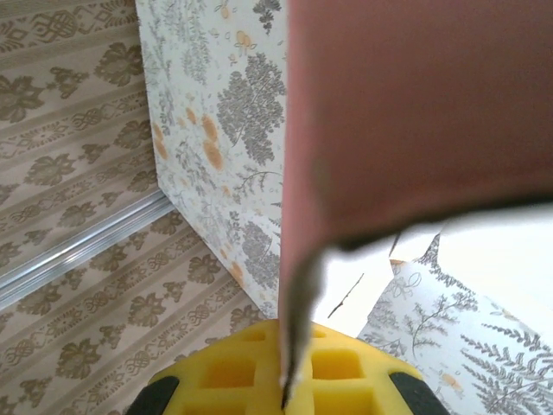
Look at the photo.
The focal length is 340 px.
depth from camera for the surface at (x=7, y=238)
543 millimetres.
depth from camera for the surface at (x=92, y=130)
497 millimetres.
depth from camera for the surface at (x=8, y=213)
505 millimetres.
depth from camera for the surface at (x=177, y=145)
505 millimetres.
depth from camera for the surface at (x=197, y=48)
335 millimetres.
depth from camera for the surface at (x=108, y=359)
603 millimetres.
